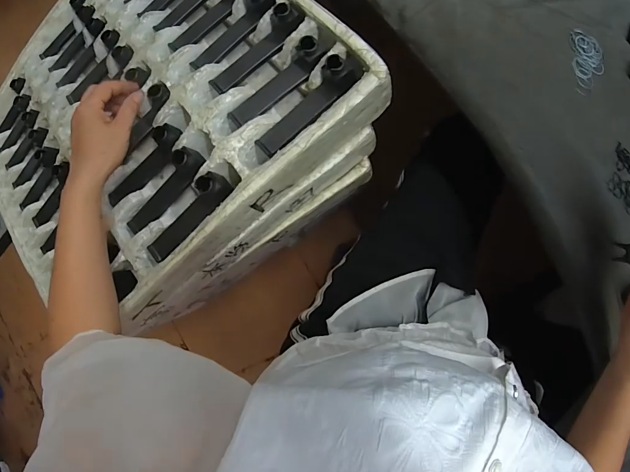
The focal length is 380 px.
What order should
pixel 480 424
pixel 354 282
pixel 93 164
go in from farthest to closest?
pixel 354 282
pixel 93 164
pixel 480 424

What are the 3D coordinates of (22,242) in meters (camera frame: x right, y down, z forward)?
(-0.439, -0.001, 0.447)

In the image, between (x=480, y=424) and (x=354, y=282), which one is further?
(x=354, y=282)

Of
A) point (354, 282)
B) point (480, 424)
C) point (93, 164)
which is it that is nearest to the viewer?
point (480, 424)

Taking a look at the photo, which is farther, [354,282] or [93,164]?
[354,282]

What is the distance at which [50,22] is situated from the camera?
1.400 feet

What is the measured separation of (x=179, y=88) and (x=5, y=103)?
0.399m

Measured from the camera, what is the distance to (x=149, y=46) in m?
0.396

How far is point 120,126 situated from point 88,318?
0.189 metres

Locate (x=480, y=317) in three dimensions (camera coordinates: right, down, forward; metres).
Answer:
(0.205, 0.091, 0.420)

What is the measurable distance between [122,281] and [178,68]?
0.281 metres

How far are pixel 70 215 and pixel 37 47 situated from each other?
1.325 ft

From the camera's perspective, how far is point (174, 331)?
1.127m

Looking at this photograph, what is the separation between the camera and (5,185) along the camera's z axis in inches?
18.32

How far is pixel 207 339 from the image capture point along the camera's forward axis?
1158 mm

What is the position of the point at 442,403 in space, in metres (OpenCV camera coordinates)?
(0.080, 0.094, 0.198)

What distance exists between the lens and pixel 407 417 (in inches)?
7.28

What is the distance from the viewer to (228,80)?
0.397m

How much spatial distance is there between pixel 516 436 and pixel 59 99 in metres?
0.651

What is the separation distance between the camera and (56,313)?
0.939 ft

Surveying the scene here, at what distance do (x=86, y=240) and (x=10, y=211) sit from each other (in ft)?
1.019

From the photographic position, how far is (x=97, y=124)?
1.008 feet
